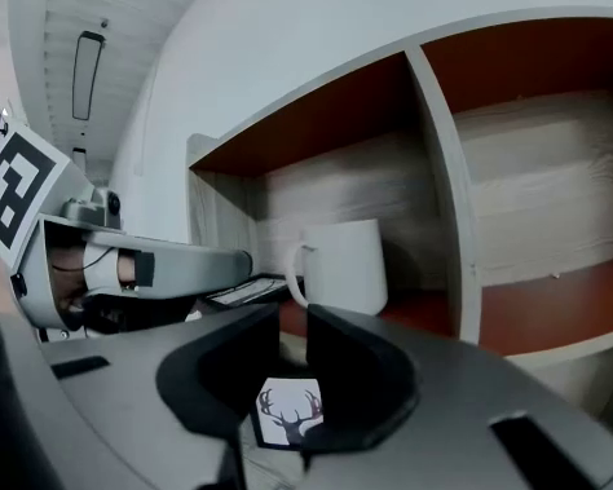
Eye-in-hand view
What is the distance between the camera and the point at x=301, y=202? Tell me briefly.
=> 30.3 centimeters or so.
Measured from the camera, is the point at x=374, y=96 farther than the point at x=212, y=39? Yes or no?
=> No
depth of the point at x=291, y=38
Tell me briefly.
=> Looks like 26.6 centimeters.
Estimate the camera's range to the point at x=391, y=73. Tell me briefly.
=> Its depth is about 10.6 centimeters.
